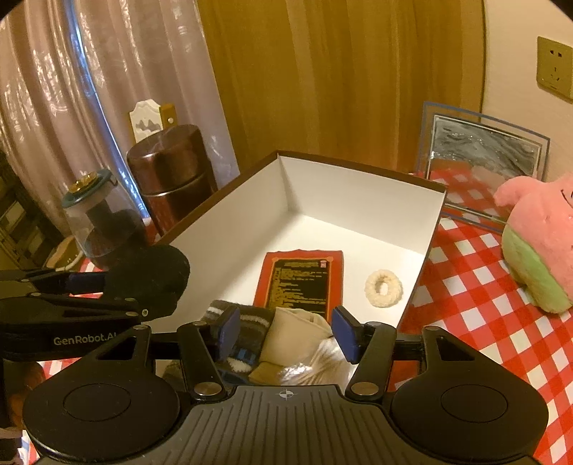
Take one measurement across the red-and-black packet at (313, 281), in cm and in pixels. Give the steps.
True span ≈ 11.1 cm
Edges: (260, 270), (342, 287)
Apparent span = √((342 - 260)² + (287 - 270)²) = 84 px
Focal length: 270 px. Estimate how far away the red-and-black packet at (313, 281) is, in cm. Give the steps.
Depth = focal length × true span / apparent span = 270 × 11.1 / 84 = 35.7 cm
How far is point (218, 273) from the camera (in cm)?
34.7
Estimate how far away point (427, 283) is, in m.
0.307
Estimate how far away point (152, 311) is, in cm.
16.8
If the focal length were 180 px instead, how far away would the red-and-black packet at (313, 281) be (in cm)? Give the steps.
Depth = focal length × true span / apparent span = 180 × 11.1 / 84 = 23.8 cm
